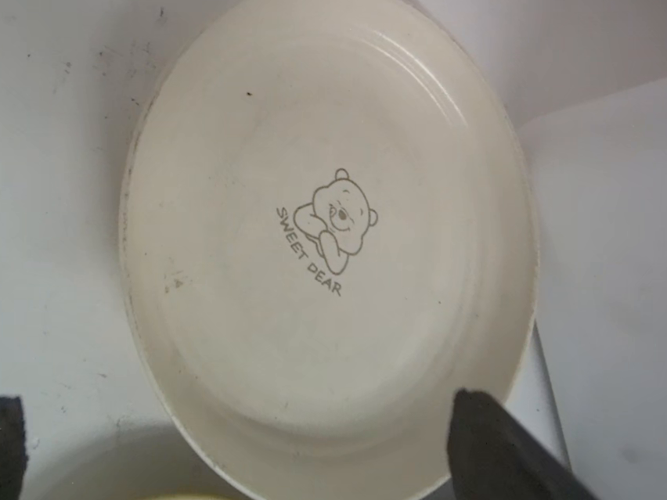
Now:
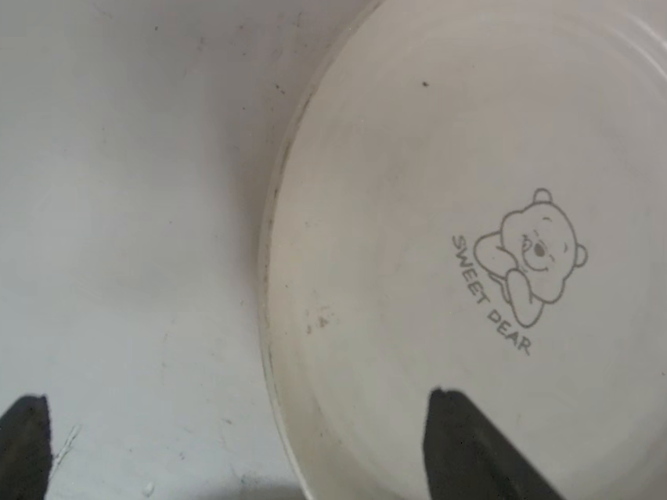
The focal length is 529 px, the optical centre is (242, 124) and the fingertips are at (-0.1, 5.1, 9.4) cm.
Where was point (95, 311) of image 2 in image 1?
out of view
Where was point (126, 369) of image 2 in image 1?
[12, 339]
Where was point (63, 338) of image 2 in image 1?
out of view
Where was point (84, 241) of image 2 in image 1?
out of view
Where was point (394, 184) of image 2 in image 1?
[229, 170]
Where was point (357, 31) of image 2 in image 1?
[184, 54]
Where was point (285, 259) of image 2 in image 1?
[143, 234]
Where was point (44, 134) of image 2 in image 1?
out of view
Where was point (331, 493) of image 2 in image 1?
[195, 421]
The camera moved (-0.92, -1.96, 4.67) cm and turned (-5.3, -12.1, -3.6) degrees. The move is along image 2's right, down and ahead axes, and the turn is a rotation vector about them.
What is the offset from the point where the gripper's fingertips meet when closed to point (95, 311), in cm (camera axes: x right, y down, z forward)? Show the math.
In image 1: out of view, so can't triangulate
Estimated depth ~ 15.4 cm
Right of the camera ~ -4.3 cm
Down from the camera ~ 5.1 cm
Offset = (right, down, depth) - fingertips = (-4.3, 5.1, 15.4) - (-0.1, 5.1, 9.4) = (-4.2, 0.0, 6.0) cm
Would the fingertips close on that exact spot? no
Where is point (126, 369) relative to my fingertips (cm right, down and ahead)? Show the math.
In image 1: (12, 339)
Lens distortion: small
Corrected for the turn = (12, 339) rotated by (5.3, 12.1, 3.6) degrees = (130, 262)
Disparity in y = 262 - 369 = -107 px
Pixels from centre = 262 - 124 = 138 px
Depth = (focal length * move down - pixels from centre * move ahead) / disparity = (529 * (-1.96) - 138 * 4.67) / (-107) = (-1036.84 - 644.46) / (-107) = -1681.3 / (-107) = 15.7 cm
Right of the camera ~ -3.4 cm
Down from the camera ~ 6.8 cm
Offset = (right, down, depth) - fingertips = (-3.4, 6.8, 15.7) - (-0.1, 5.1, 9.4) = (-3.3, 1.7, 6.3) cm
Would the fingertips close on that exact spot? no
